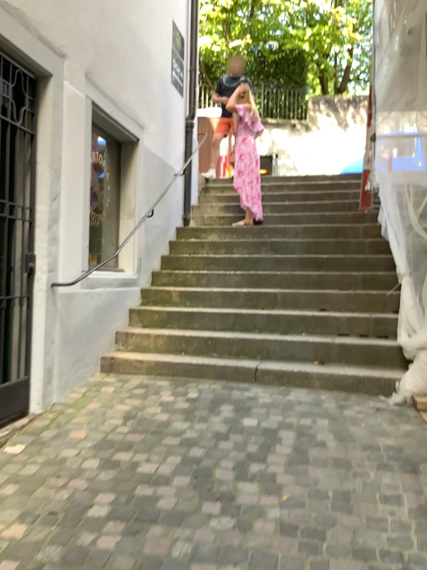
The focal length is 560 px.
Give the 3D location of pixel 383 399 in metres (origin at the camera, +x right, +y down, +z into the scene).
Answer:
(1.10, 0.74, 3.63)

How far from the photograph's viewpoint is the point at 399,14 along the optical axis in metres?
3.84

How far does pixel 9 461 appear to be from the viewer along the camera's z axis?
2864 millimetres

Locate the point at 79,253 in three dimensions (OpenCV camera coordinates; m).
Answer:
(-0.98, -0.23, 4.10)

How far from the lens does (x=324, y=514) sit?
2368 mm

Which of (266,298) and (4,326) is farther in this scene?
(266,298)

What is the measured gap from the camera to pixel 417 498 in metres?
2.46

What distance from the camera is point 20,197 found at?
11.3ft

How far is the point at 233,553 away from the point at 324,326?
2.67m

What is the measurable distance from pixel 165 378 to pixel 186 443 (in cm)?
110

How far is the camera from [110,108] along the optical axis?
15.2 feet

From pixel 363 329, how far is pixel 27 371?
2569 millimetres

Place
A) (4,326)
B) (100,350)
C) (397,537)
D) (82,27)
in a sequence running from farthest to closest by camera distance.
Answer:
(100,350) > (82,27) > (4,326) > (397,537)

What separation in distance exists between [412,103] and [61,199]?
8.00 feet

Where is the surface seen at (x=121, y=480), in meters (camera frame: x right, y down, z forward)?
(-0.43, 0.92, 2.66)

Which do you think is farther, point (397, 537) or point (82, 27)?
point (82, 27)

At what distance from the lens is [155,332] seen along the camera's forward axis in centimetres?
481

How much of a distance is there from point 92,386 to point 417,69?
123 inches

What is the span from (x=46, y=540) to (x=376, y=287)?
3589mm

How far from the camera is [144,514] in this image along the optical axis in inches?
93.7

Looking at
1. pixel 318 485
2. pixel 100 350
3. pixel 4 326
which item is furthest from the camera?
pixel 100 350

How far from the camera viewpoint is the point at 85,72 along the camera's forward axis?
4.01m
